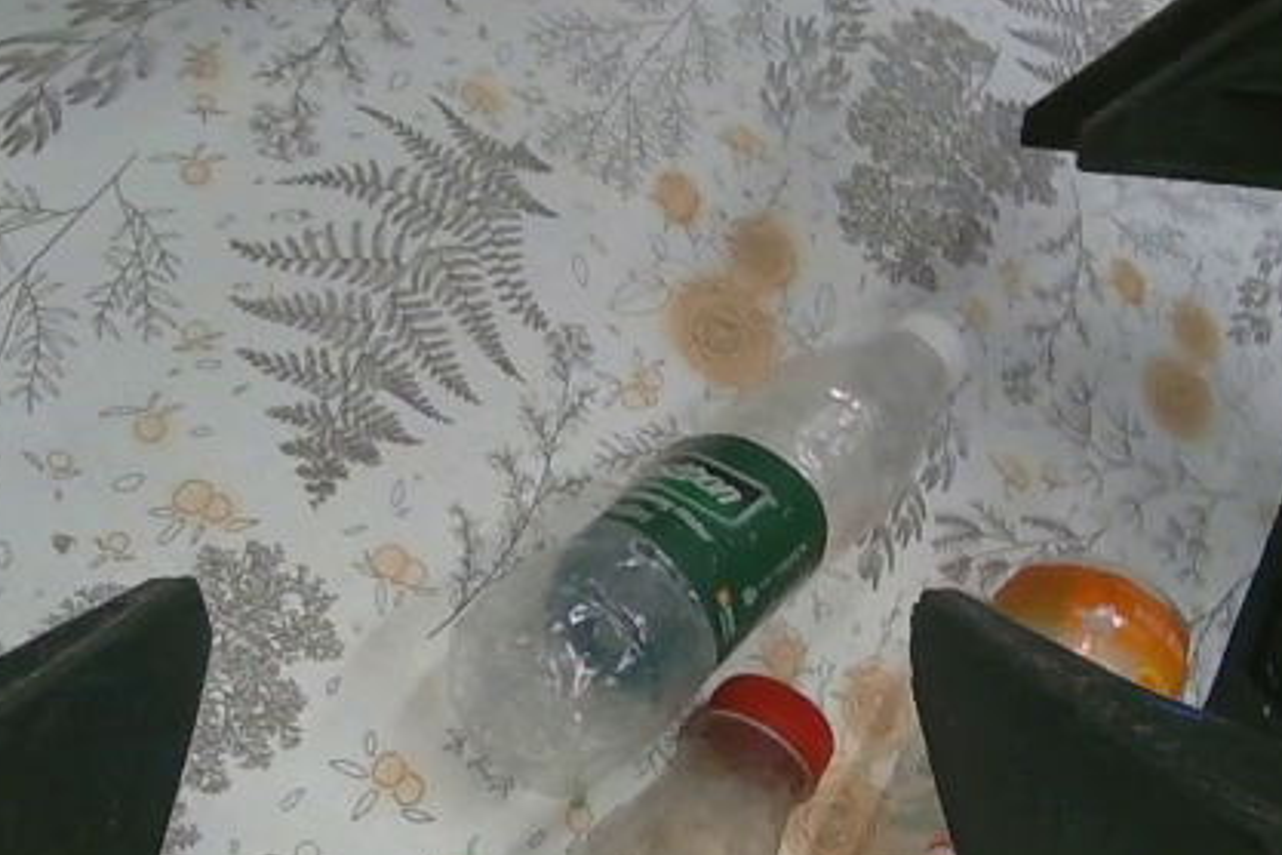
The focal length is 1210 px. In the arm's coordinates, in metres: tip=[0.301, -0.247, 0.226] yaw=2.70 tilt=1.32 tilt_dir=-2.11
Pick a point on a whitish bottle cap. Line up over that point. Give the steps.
Whitish bottle cap: at (920, 324)
Going straight down, the gripper lands at: (283, 824)
Offset right in the picture ≈ 0.213 m
Offset up in the picture ≈ 0.189 m
Picture right, in the arm's axes = (cos(yaw), sin(yaw)) = (cos(2.70), sin(2.70)) = (-0.904, 0.427)
Picture up, in the arm's axes = (-sin(yaw), cos(yaw)) = (-0.427, -0.904)
Move = offset right × picture right + offset up × picture up = 0.213 × (-0.904, 0.427) + 0.189 × (-0.427, -0.904) = (-0.273, -0.080) m
Target = tip + move = (0.301, -0.247) + (-0.273, -0.080) = (0.028, -0.327) m
Length of the move = √((-0.273)² + (-0.080)²) = 0.284 m
Lined up before moving (within 0.02 m)? 0.284 ≥ 0.02, so no
